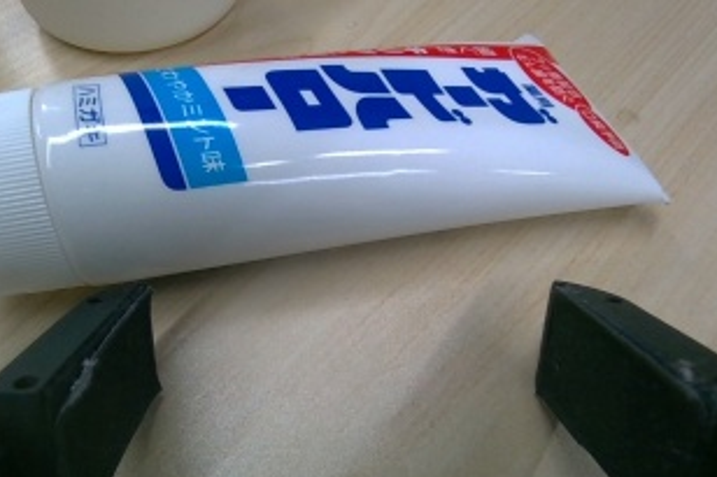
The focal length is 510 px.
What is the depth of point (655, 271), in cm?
11.8
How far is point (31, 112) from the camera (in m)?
0.087
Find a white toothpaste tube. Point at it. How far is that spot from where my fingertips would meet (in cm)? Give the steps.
Where the fingertips would meet: pixel (341, 313), depth ≈ 11.4 cm
White toothpaste tube: pixel (136, 175), depth ≈ 8.5 cm
Ahead = object depth - fingertip depth = 8.5 - 11.4 = -2.9 cm
Right of the fingertips ≈ -3.7 cm
Down from the fingertips ≈ -2.5 cm
Straight-line distance = sqrt(ahead^2 + right^2 + down^2) = sqrt((-2.9)^2 + (-3.7)^2 + (-2.5)^2) = 5.3 cm
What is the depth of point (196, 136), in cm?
8.9
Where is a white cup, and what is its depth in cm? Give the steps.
Location: (115, 26)
Opposite edges: (40, 25), (213, 25)
Size in the image = 213 - 40 = 173 px
Physical size ≈ 5.0 cm
Depth = focal length * physical size / size in the image = 510 * 5.0 / 173 = 14.7 cm
